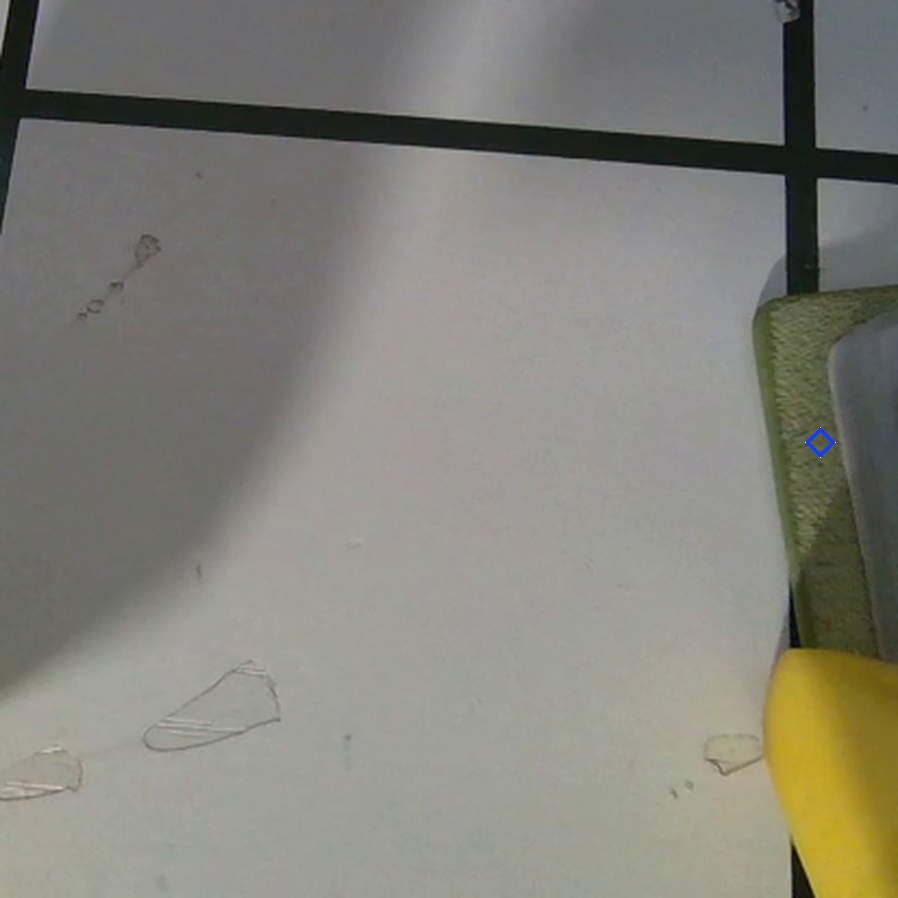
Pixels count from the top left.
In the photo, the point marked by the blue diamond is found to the right of the gripper.
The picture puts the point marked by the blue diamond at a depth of 10 cm.
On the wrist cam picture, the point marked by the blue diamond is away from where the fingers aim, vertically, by 2 cm up.
